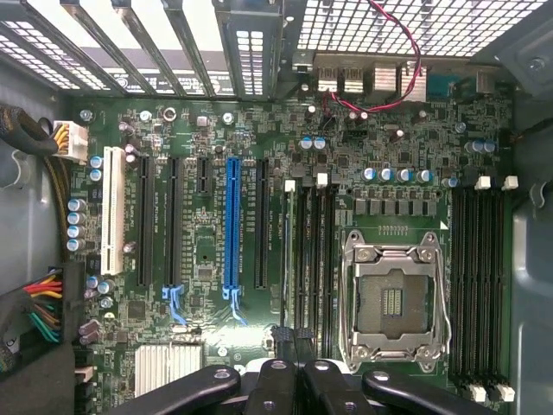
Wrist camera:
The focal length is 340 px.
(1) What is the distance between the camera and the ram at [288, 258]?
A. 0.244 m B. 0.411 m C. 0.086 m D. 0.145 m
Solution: A
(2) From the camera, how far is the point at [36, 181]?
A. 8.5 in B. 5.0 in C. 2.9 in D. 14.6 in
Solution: A
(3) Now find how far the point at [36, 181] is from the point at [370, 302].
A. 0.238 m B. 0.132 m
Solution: A
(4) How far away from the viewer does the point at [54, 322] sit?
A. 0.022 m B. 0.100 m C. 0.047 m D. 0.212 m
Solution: D
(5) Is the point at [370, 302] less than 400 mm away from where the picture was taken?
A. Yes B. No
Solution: A
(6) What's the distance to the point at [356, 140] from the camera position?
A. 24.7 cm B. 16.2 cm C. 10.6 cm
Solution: A
